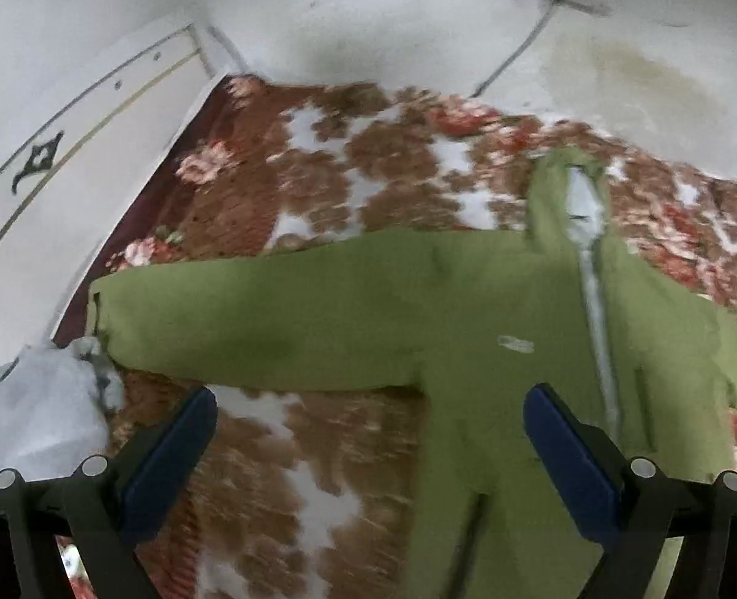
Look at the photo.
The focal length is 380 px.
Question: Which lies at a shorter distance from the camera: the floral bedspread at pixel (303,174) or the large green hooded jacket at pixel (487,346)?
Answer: large green hooded jacket

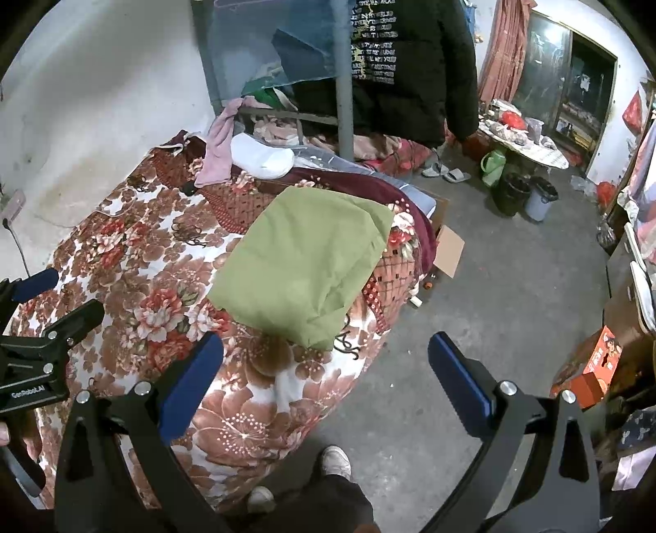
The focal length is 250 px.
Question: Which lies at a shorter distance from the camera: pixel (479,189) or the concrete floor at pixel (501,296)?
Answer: concrete floor at pixel (501,296)

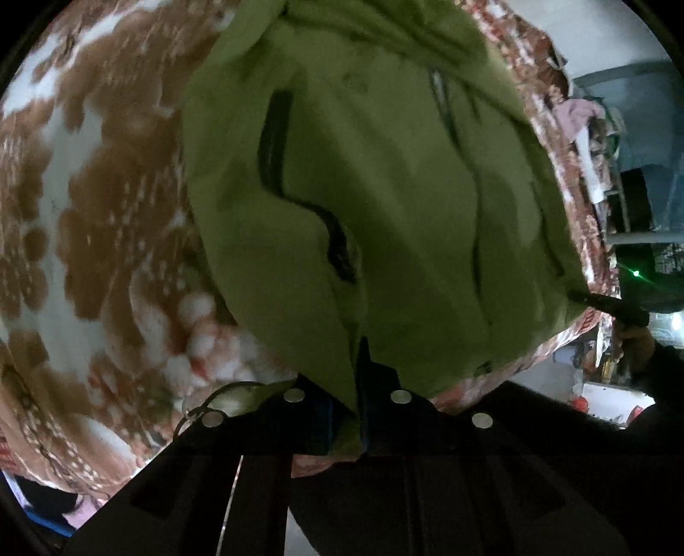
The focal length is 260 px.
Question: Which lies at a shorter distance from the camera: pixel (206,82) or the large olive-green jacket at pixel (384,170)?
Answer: pixel (206,82)

